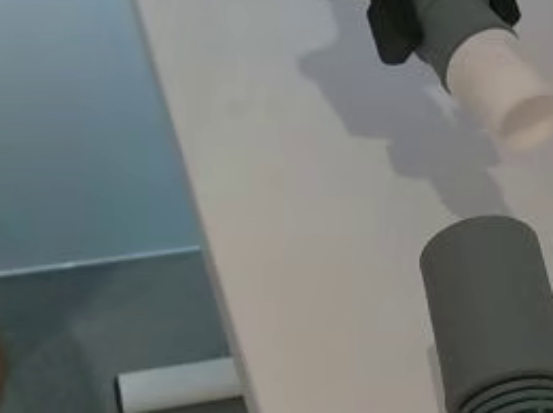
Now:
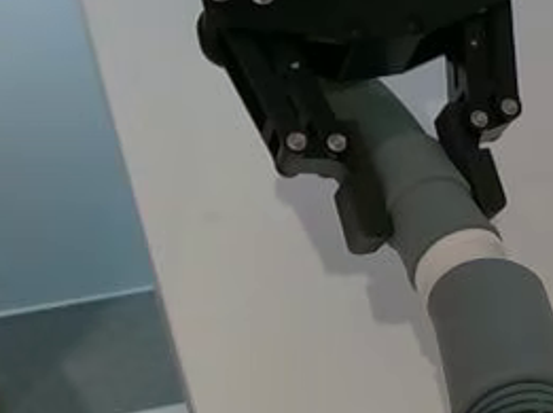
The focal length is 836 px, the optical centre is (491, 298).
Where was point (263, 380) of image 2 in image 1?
[281, 269]
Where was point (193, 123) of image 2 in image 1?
[216, 40]
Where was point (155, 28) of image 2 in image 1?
out of view
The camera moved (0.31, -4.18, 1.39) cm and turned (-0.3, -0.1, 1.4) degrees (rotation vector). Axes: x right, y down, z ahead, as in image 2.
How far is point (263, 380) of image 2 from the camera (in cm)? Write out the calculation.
Match in image 1: (281, 269)
Lens distortion: small
Without the rotation = (281, 269) rotated by (0.3, 0.1, -1.4) degrees = (282, 270)
Shift in y = 270 - 380 = -110 px
Pixels from centre = 270 - 298 = -28 px
Depth = (focal length * move down - pixels from centre * move ahead) / shift = (836 * (-4.18) - (-28) * 1.39) / (-110) = (-3494.48 - (-38.92)) / (-110) = -3455.56 / (-110) = 31.4 cm
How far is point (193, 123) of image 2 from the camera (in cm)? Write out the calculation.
Match in image 1: (216, 40)
Lens distortion: small
Without the rotation = (216, 40) rotated by (0.3, 0.1, -1.4) degrees = (211, 42)
Shift in y = 42 - 123 = -81 px
Pixels from centre = 42 - 298 = -256 px
Depth = (focal length * move down - pixels from centre * move ahead) / shift = (836 * (-4.18) - (-256) * 1.39) / (-81) = (-3494.48 - (-355.84)) / (-81) = -3138.64 / (-81) = 38.7 cm
